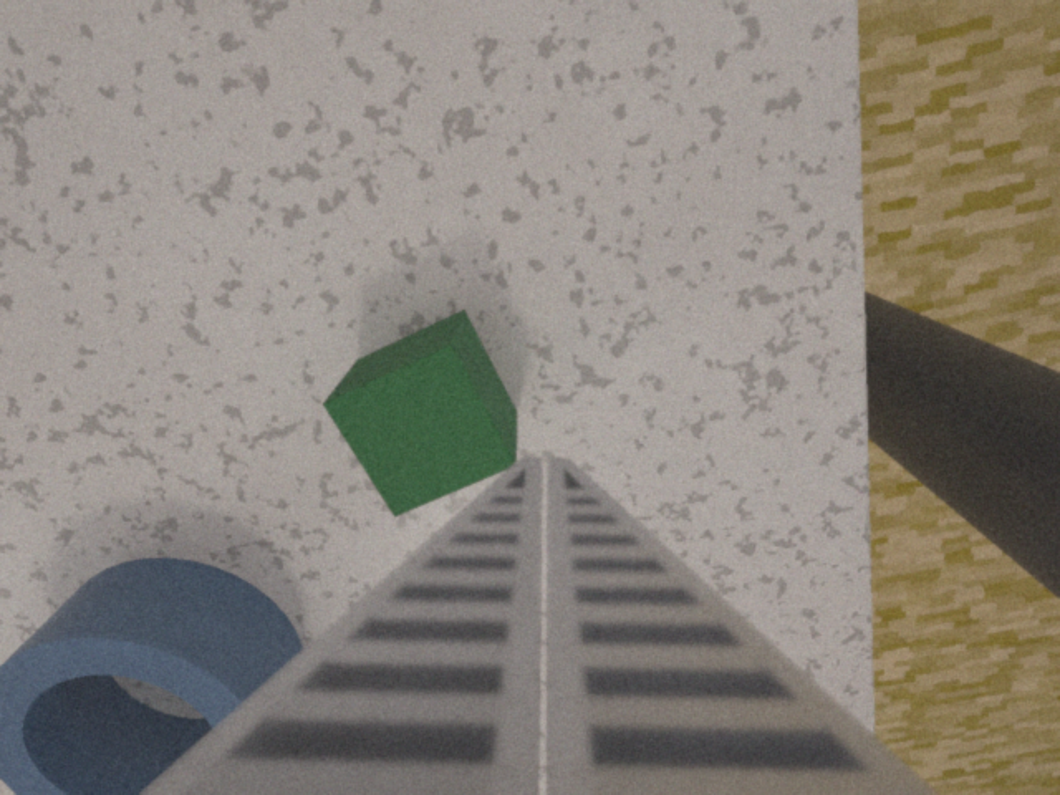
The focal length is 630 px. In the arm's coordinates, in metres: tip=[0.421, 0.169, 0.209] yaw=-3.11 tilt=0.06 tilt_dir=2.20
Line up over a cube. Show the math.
Cube: at (426, 414)
Spot straight below the gripper: (532, 297)
Offset right in the picture ≈ -0.034 m
Offset up in the picture ≈ -0.027 m
Picture right, in the arm's axes = (cos(yaw), sin(yaw)) = (cos(-3.11), sin(-3.11)) = (-1.000, -0.032)
Picture up, in the arm's axes = (-sin(yaw), cos(yaw)) = (0.032, -1.000)
Move = offset right * picture right + offset up * picture up = -0.034 * (-1.000, -0.032) + (-0.027) * (0.032, -1.000) = (0.033, 0.028) m
Goal = tip + move = (0.421, 0.169) + (0.033, 0.028) = (0.454, 0.197) m
Distance to move = sqrt(0.033^2 + 0.028^2) = 0.043 m
Lined up already (within 0.02 m)? 0.043 >= 0.02, so no
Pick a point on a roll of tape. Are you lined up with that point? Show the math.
Roll of tape: at (139, 636)
Spot straight below the gripper: (532, 297)
Offset right in the picture ≈ -0.144 m
Offset up in the picture ≈ -0.115 m
Picture right, in the arm's axes = (cos(yaw), sin(yaw)) = (cos(-3.11), sin(-3.11)) = (-1.000, -0.032)
Picture up, in the arm's axes = (-sin(yaw), cos(yaw)) = (0.032, -1.000)
Move = offset right * picture right + offset up * picture up = -0.144 * (-1.000, -0.032) + (-0.115) * (0.032, -1.000) = (0.140, 0.120) m
Goal = tip + move = (0.421, 0.169) + (0.140, 0.120) = (0.561, 0.289) m
Distance to move = sqrt(0.140^2 + 0.120^2) = 0.184 m
Lined up (within 0.02 m)? 0.184 >= 0.02, so no
